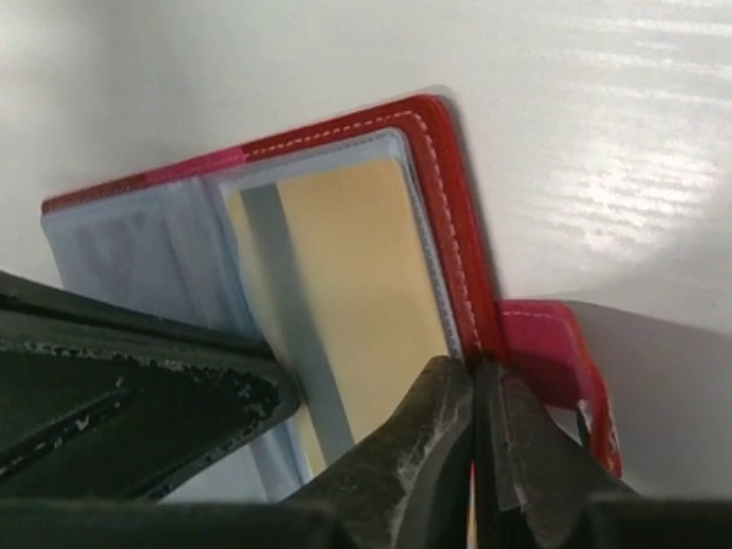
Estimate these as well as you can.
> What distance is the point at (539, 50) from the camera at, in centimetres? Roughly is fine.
13
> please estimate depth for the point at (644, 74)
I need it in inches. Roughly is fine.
5
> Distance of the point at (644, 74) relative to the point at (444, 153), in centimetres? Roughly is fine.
4
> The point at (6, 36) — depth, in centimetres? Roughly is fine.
24
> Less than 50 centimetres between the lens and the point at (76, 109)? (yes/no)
yes
